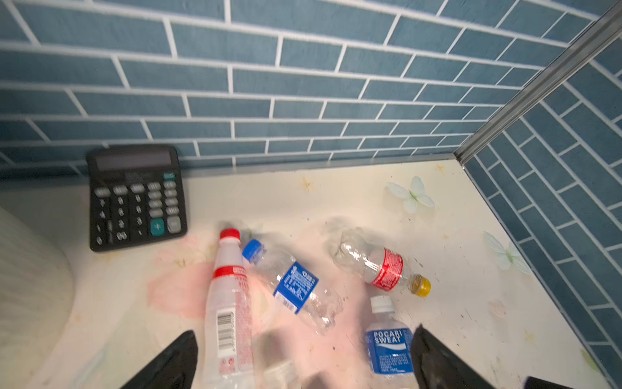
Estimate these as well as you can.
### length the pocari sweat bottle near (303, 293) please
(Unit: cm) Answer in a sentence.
The longest visible dimension of the pocari sweat bottle near (303, 293) is 15.5 centimetres.

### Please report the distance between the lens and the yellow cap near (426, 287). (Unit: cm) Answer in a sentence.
The yellow cap near (426, 287) has a depth from the camera of 34.8 centimetres.

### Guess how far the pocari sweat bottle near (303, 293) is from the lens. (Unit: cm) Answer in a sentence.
Relative to the camera, the pocari sweat bottle near (303, 293) sits at a depth of 28.5 centimetres.

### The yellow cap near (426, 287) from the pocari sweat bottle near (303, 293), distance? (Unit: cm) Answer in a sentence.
The pocari sweat bottle near (303, 293) lies at a distance from the yellow cap near (426, 287) of about 20.8 centimetres.

